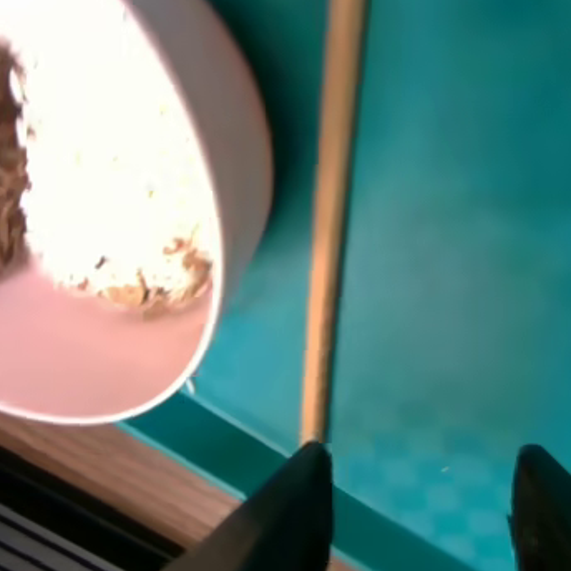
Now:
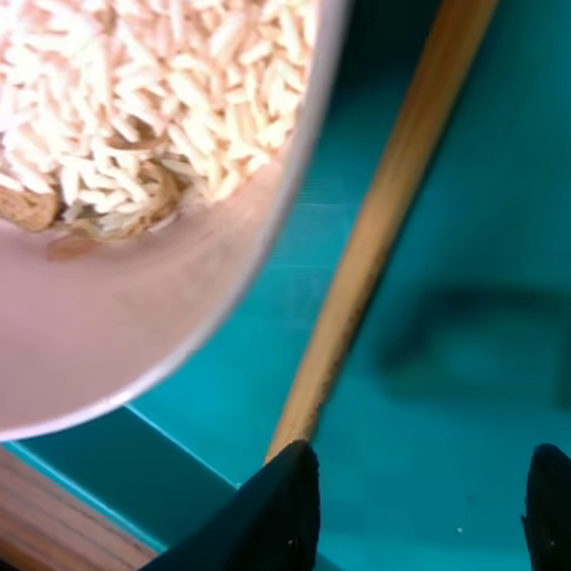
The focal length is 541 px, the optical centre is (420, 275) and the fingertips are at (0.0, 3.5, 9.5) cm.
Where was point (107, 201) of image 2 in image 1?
[169, 284]
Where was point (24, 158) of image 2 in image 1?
[123, 269]
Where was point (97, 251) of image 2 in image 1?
[170, 312]
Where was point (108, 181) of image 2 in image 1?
[168, 272]
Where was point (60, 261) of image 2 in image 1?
[151, 321]
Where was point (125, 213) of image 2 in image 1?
[179, 288]
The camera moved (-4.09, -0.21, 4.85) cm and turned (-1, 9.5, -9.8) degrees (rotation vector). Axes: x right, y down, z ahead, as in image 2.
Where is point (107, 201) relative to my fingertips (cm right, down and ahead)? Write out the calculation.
Same point in image 1: (169, 284)
Lens distortion: small
Without the rotation = (169, 284) rotated by (1, -9.5, 9.8) degrees = (53, 220)
Disparity in x = 53 - 107 = -54 px
Pixels from centre = 53 - 420 = -367 px
Depth = (focal length * move right - pixels from centre * move ahead) / disparity = (541 * (-4.09) - (-367) * 4.85) / (-54) = (-2212.69 - (-1779.95)) / (-54) = -432.74 / (-54) = 8.0 cm
Right of the camera = (x - centre x) * depth / focal length = (107 - 420) * 8.0 / 541 = -4.6 cm
Down from the camera = (y - centre y) * depth / focal length = (201 - 275) * 8.0 / 541 = -1.1 cm
Offset = (right, down, depth) - fingertips = (-4.6, -1.1, 8.0) - (0.0, 3.5, 9.5) = (-4.6, -4.6, -1.5) cm
If I closed now, would that point be between the fingertips? no
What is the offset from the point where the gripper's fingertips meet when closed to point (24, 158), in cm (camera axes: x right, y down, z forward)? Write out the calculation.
Same point in image 1: (123, 269)
Lens distortion: small
Without the rotation = (123, 269) rotated by (1, -9.5, 9.8) degrees = (0, 194)
Disparity in y = 194 - 158 = 36 px
Pixels from centre = 194 - 275 = -81 px
Depth = (focal length * move down - pixels from centre * move ahead) / disparity = (541 * (-0.21) - (-81) * 4.85) / 36 = (-113.61 - (-392.85)) / 36 = 279.24 / 36 = 7.8 cm
Right of the camera = (x - centre x) * depth / focal length = (24 - 420) * 7.8 / 541 = -5.7 cm
Down from the camera = (y - centre y) * depth / focal length = (158 - 275) * 7.8 / 541 = -1.7 cm
Offset = (right, down, depth) - fingertips = (-5.7, -1.7, 7.8) - (0.0, 3.5, 9.5) = (-5.7, -5.2, -1.7) cm
If I closed now, would that point be between the fingertips? no
